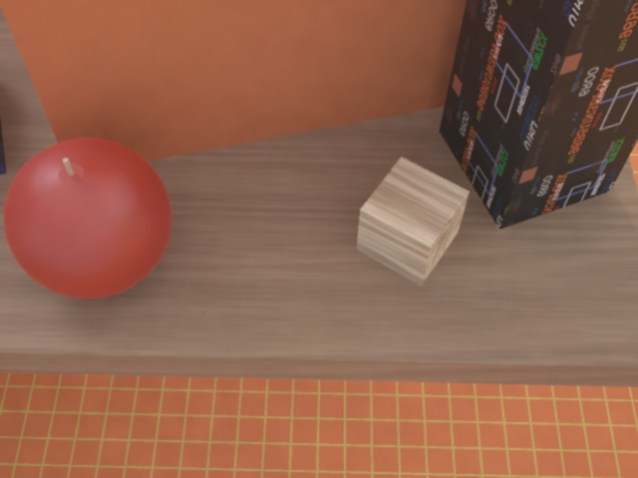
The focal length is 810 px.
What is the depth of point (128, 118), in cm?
43.3
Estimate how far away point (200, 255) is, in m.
0.433
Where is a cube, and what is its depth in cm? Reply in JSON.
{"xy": [411, 220], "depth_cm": 39.8}
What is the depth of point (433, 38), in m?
0.439
